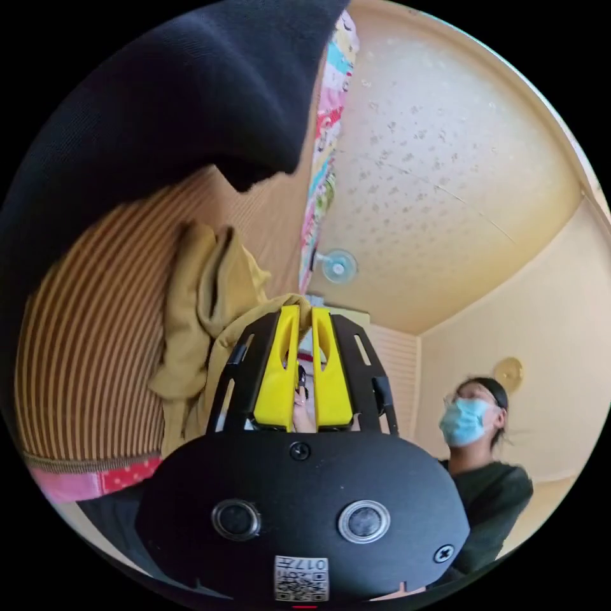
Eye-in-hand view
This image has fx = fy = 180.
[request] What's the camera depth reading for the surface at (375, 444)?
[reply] approximately 4.7 cm
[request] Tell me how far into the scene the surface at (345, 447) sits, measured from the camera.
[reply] approximately 4.7 cm
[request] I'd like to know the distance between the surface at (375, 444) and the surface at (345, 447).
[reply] approximately 1.0 cm
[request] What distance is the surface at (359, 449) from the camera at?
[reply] approximately 4.6 cm
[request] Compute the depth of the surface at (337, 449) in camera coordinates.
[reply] approximately 4.7 cm
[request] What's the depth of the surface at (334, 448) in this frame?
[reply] approximately 4.7 cm
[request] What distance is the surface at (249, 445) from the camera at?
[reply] approximately 4.7 cm
